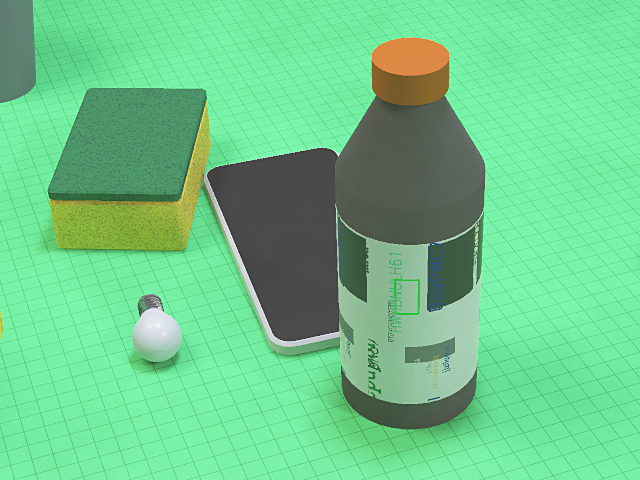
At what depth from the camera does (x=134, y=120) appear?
2.520ft

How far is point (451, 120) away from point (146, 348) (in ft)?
0.61

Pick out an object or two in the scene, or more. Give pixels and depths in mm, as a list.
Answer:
- bulb (155, 331): 650 mm
- bottle (409, 245): 564 mm

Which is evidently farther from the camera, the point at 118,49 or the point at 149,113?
the point at 118,49

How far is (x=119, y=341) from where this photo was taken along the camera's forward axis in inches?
26.68

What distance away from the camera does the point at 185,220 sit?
73.0 centimetres

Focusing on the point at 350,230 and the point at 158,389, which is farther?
the point at 158,389

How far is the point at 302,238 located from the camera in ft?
2.38

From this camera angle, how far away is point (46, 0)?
971 mm

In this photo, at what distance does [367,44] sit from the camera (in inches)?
35.66

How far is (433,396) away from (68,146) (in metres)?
0.25

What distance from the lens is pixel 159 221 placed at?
0.72 m

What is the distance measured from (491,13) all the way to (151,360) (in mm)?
392

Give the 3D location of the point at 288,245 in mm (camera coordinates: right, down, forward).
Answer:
(-16, 3, 721)

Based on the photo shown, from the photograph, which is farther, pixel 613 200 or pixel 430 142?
pixel 613 200

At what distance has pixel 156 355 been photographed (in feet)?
2.14

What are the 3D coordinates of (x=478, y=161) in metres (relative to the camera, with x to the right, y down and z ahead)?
(0.063, -0.031, 0.571)

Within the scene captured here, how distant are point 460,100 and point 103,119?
214 mm
